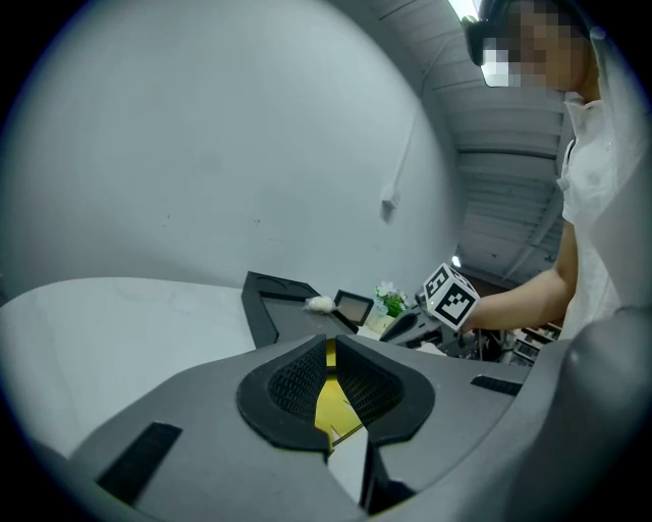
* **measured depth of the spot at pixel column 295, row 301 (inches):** 15
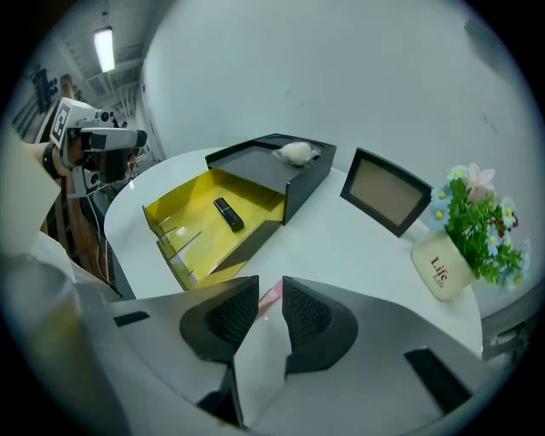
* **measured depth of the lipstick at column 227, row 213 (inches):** 8
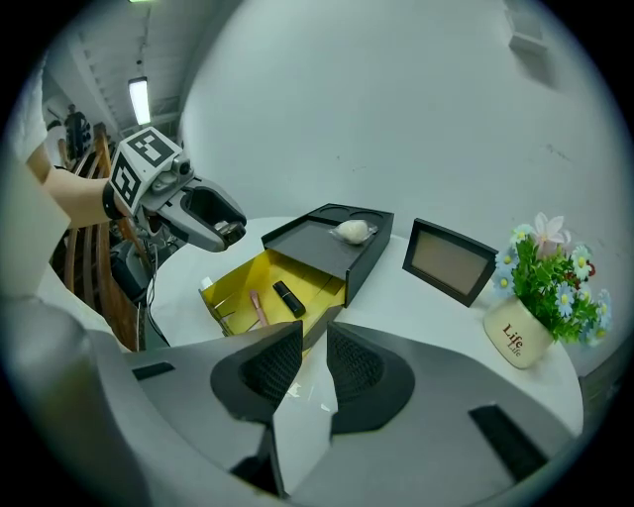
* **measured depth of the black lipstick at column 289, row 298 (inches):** 9
